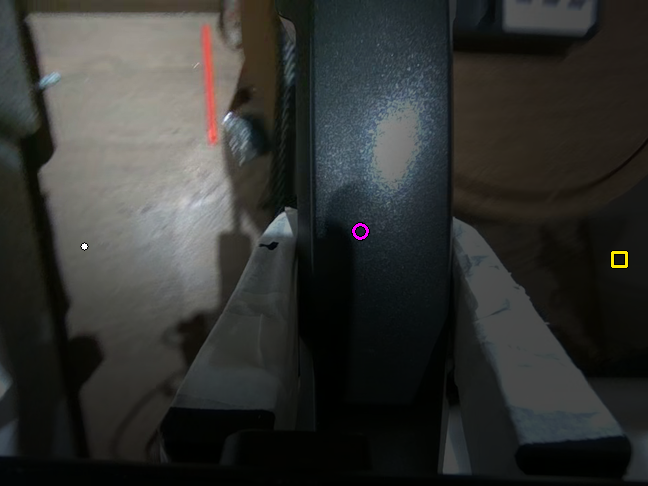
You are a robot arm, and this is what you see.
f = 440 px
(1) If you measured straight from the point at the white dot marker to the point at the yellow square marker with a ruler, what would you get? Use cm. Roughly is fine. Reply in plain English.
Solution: ~112 centimeters
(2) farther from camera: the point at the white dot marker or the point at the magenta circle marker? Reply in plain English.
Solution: The point at the white dot marker is the more distant one.
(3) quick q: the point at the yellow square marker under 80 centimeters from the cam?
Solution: No
